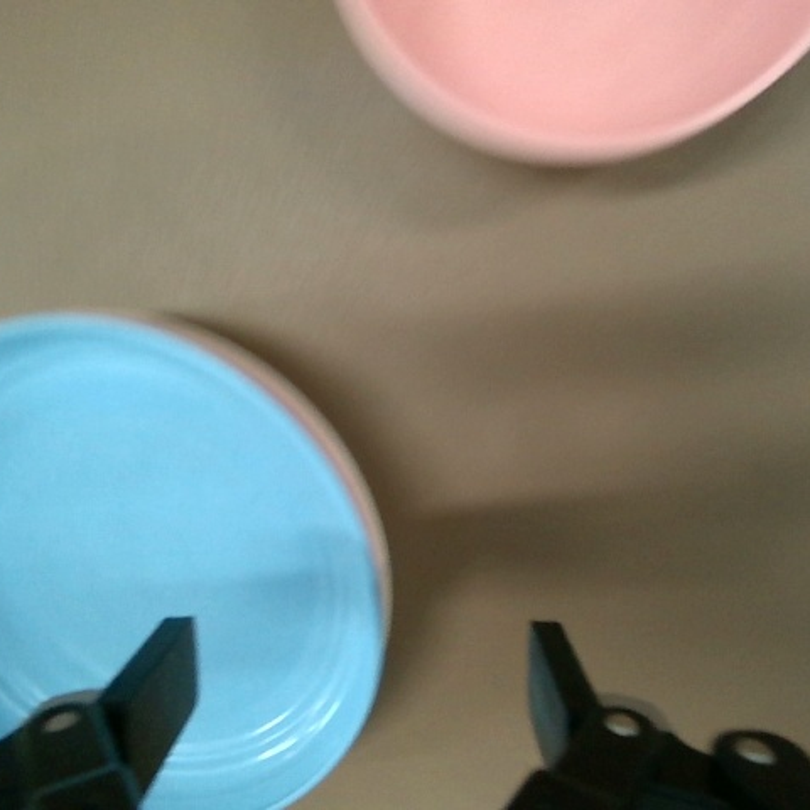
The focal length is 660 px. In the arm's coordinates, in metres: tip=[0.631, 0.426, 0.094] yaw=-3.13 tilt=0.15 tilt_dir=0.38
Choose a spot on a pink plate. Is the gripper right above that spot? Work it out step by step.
Pink plate: pixel (532, 80)
Going straight down, the gripper lands at: (413, 522)
Error right in the image ≈ 0.042 m
Error up in the image ≈ 0.152 m
Image right, in the arm's axes = (cos(yaw), sin(yaw)) = (cos(-3.13), sin(-3.13)) = (-1.000, -0.012)
Image up, in the arm's axes = (-sin(yaw), cos(yaw)) = (0.012, -1.000)
Move = error right × image right + error up × image up = 0.042 × (-1.000, -0.012) + 0.152 × (0.012, -1.000) = (-0.040, -0.153) m
Target = tip + move = (0.631, 0.426) + (-0.040, -0.153) = (0.591, 0.273) m
Distance to move = √((-0.040)² + (-0.153)²) = 0.158 m
Lined up (within 0.02 m)? 0.158 ≥ 0.02, so no
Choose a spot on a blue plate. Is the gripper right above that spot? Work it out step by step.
Blue plate: pixel (86, 480)
Going straight down, the gripper lands at: (413, 522)
Error right in the image ≈ -0.124 m
Error up in the image ≈ 0.018 m
Image right, in the arm's axes = (cos(yaw), sin(yaw)) = (cos(-3.13), sin(-3.13)) = (-1.000, -0.012)
Image up, in the arm's axes = (-sin(yaw), cos(yaw)) = (0.012, -1.000)
Move = error right × image right + error up × image up = -0.124 × (-1.000, -0.012) + 0.018 × (0.012, -1.000) = (0.124, -0.017) m
Target = tip + move = (0.631, 0.426) + (0.124, -0.017) = (0.755, 0.409) m
Distance to move = √(0.124² + (-0.017)²) = 0.125 m
Lined up (within 0.02 m)? 0.125 ≥ 0.02, so no
